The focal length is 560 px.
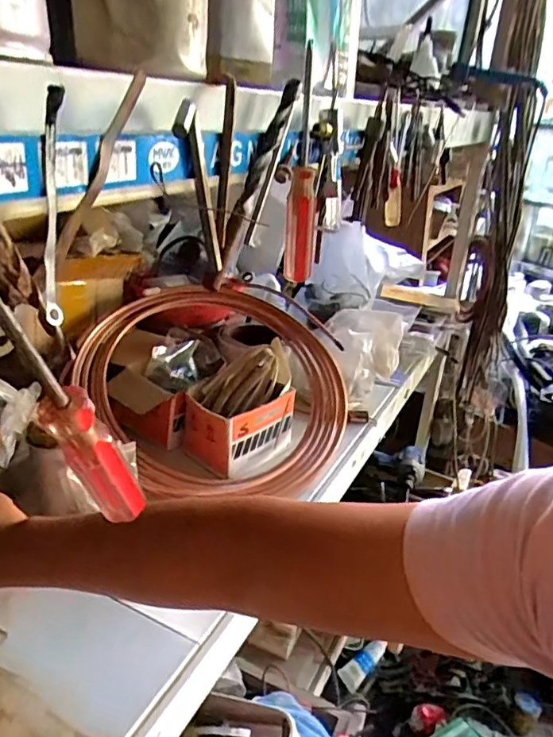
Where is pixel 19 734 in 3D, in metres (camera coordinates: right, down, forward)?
(-0.182, 0.260, 0.396)

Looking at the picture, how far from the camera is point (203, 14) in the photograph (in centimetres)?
26.0

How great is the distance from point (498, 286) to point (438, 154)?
1.702 feet

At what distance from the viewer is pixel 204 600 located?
0.40m

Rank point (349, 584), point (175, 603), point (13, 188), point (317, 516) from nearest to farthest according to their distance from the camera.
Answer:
point (13, 188)
point (349, 584)
point (317, 516)
point (175, 603)

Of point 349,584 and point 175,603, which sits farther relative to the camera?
point 175,603

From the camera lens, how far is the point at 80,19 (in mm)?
253

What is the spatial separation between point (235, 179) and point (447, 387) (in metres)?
1.17

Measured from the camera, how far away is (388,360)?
0.85m

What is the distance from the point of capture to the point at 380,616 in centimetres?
31.1

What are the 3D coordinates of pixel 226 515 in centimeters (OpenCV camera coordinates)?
(-3.4, 9.9, 37.6)

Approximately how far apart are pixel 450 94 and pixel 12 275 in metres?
0.66

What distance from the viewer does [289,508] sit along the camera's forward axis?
367 mm

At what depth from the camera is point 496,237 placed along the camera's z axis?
3.851 feet

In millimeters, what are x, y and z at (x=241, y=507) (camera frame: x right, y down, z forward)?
(-24, 92, 372)

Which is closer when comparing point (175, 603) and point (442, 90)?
point (175, 603)

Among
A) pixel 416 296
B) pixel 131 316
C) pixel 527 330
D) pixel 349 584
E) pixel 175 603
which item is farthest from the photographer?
pixel 527 330

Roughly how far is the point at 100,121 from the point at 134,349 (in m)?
0.61

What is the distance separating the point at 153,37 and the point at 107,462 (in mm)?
192

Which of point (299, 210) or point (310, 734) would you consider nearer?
point (299, 210)

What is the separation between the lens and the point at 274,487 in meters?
0.65

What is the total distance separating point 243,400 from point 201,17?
1.525ft

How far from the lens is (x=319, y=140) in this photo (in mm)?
369
